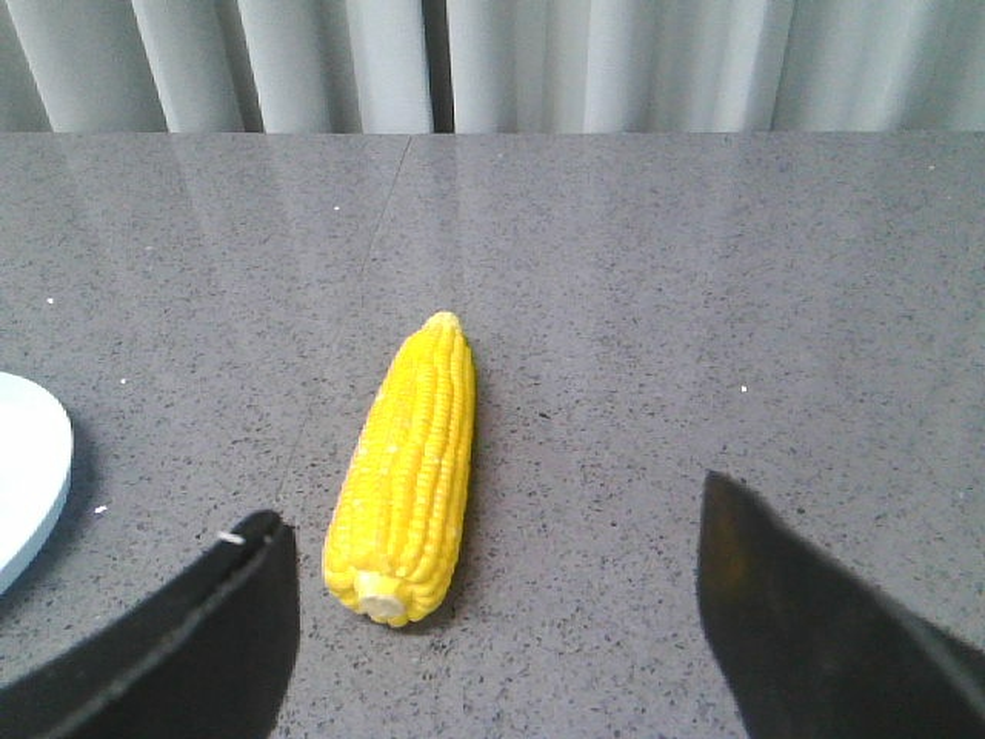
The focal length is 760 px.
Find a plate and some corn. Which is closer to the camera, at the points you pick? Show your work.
Plate: pixel (36, 430), depth ≈ 37.1 cm
Corn: pixel (394, 531), depth ≈ 27.7 cm
Comparison: 27.7 < 37.1
Closer: corn
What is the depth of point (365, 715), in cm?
27.1
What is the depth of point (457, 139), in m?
0.663
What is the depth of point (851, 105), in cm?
65.5
